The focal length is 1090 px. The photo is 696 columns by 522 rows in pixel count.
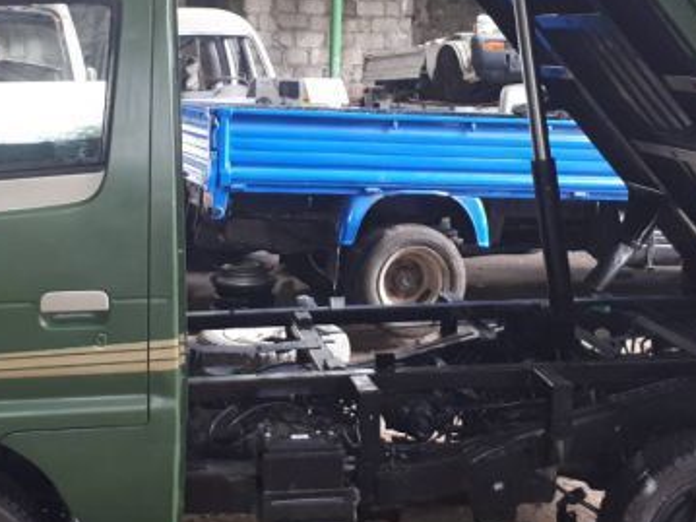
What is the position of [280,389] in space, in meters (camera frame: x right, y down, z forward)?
(-0.21, 0.39, 3.36)

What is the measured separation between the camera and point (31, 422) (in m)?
2.87

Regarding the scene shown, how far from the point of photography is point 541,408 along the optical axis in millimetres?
3598

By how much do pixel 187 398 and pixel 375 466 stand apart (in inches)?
24.8

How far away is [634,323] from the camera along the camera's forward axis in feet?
13.9

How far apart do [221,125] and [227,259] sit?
1287mm

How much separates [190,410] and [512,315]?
4.65 ft

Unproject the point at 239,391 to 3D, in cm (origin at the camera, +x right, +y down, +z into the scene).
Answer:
(-33, 39, 333)

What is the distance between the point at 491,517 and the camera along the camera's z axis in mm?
3482

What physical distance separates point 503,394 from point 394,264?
3.04m

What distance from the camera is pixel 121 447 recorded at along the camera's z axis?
291 cm

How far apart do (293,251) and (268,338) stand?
2.82 metres

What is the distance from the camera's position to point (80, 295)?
282cm

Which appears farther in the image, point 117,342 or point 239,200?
point 239,200

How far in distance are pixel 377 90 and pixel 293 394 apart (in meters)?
9.74

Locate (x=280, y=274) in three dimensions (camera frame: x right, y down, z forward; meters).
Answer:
(-0.49, 0.10, 7.95)

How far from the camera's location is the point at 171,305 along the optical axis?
2874mm

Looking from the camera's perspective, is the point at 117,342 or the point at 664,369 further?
the point at 664,369

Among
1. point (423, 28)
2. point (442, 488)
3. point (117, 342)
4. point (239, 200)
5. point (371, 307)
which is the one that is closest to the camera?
point (117, 342)

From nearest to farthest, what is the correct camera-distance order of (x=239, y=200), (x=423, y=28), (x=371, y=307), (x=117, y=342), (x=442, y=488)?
(x=117, y=342) → (x=442, y=488) → (x=371, y=307) → (x=239, y=200) → (x=423, y=28)

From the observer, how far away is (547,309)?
427cm

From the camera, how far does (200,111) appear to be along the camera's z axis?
6787 millimetres

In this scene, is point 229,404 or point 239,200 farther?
point 239,200
